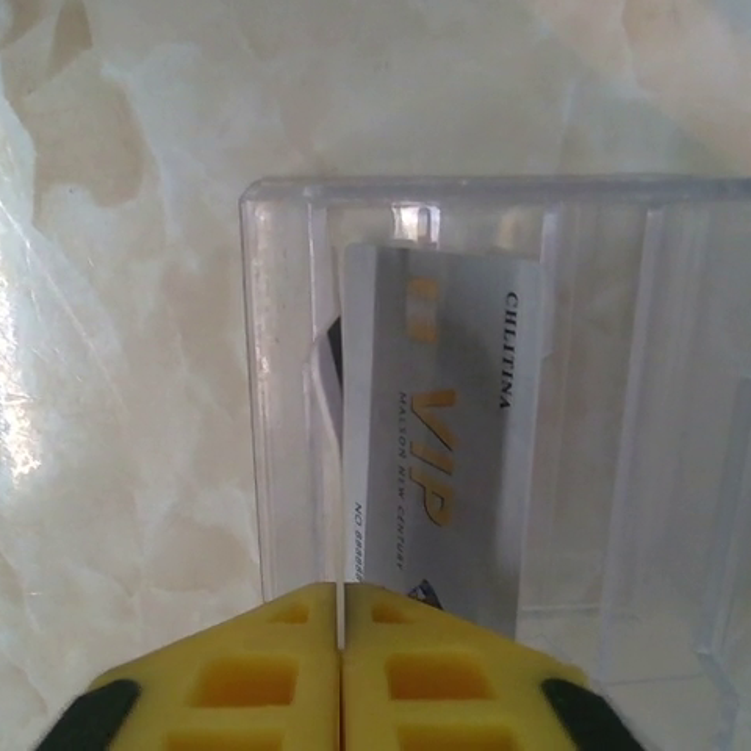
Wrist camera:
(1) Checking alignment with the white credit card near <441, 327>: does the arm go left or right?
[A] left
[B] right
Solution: [B] right
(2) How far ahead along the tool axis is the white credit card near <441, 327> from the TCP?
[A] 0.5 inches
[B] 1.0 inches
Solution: [B] 1.0 inches
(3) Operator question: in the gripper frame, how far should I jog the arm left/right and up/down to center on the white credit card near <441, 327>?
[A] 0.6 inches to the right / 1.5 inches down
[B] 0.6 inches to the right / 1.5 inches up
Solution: [B] 0.6 inches to the right / 1.5 inches up
